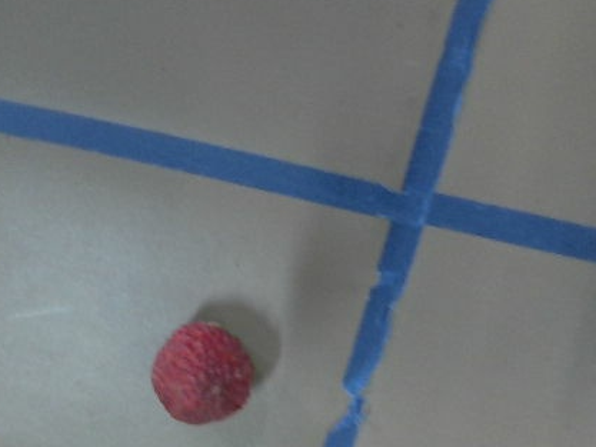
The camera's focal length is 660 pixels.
(1) Camera-to-berry @ (202,373) range (inches)?
Solution: 7.6 in
(2) Confirm or deny: the berry @ (202,373) is wider than 2 in. Answer yes or no.
Solution: no
